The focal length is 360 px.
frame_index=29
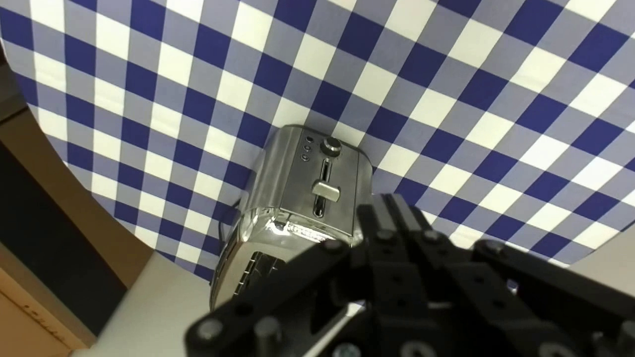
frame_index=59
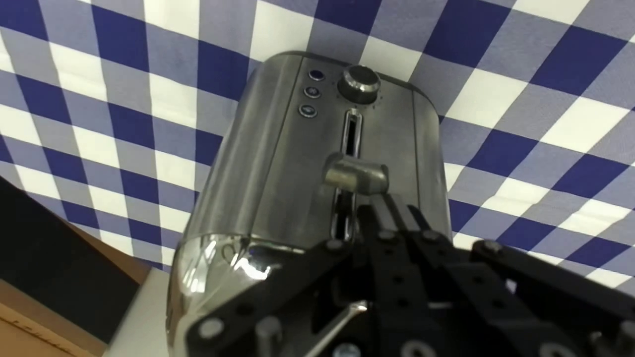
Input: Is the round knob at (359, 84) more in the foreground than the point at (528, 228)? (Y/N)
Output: Y.
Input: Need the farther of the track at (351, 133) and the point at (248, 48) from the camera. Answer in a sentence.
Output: The point at (248, 48) is the farther one.
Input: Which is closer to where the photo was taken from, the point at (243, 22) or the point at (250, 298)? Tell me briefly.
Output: Should be the point at (250, 298).
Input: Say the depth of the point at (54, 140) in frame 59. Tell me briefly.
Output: Close to 36.8 cm.
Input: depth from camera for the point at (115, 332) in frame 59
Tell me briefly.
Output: 85.4 cm.
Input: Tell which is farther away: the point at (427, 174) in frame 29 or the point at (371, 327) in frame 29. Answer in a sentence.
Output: The point at (427, 174) in frame 29 is farther.
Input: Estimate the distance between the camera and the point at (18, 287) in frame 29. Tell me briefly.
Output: Close to 77.8 cm.
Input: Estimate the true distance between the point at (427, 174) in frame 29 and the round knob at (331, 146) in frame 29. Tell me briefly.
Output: Approximately 15.7 cm.
